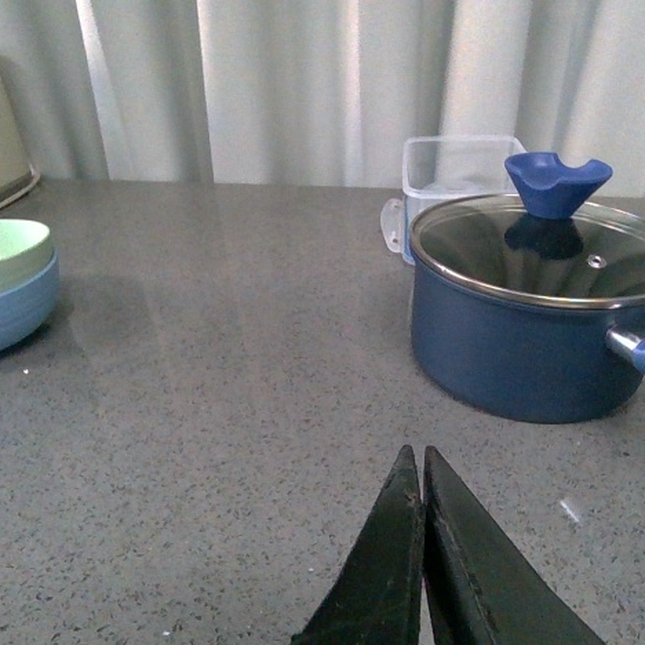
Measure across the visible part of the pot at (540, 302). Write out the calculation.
Actual span ≈ 14.2 cm
Edge pixels: (605, 171), (605, 414)
Apparent span = 414 - 171 = 243 px
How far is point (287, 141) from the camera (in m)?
0.720
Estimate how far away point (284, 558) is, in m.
0.253
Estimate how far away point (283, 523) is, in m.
0.270
